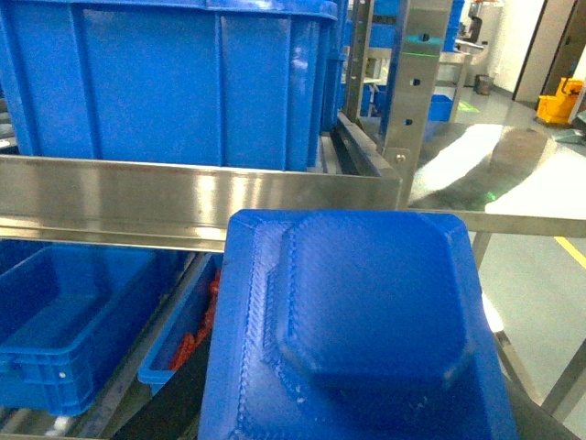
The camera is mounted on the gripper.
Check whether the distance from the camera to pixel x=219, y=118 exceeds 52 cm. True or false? False.
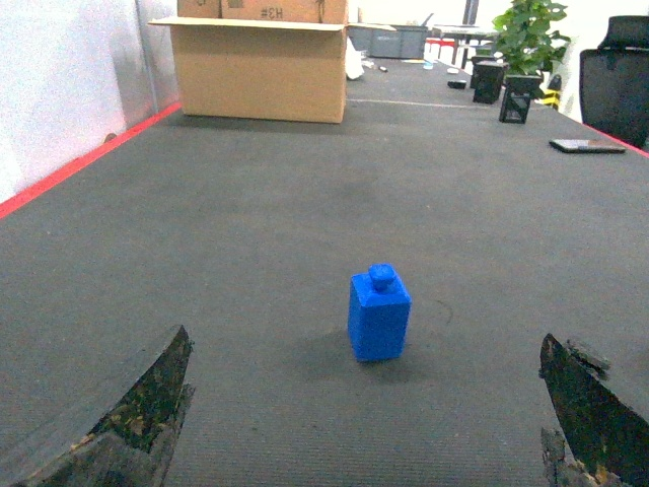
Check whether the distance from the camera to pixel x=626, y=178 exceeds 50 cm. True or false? True.
